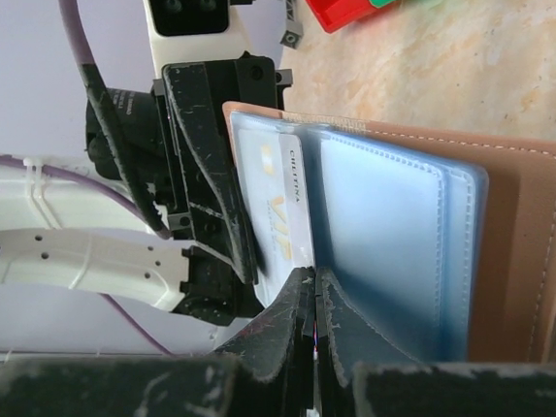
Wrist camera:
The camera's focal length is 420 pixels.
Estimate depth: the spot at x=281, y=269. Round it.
It's roughly 17 centimetres from the lens.

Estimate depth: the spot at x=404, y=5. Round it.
It's roughly 42 centimetres from the lens.

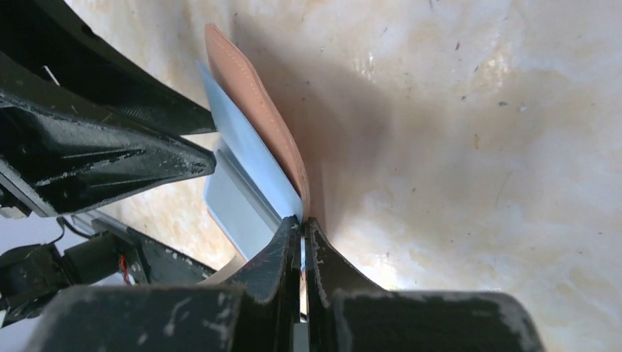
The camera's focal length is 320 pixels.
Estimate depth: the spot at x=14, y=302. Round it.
It's roughly 36 centimetres from the lens.

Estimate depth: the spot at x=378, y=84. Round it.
It's roughly 13 centimetres from the lens.

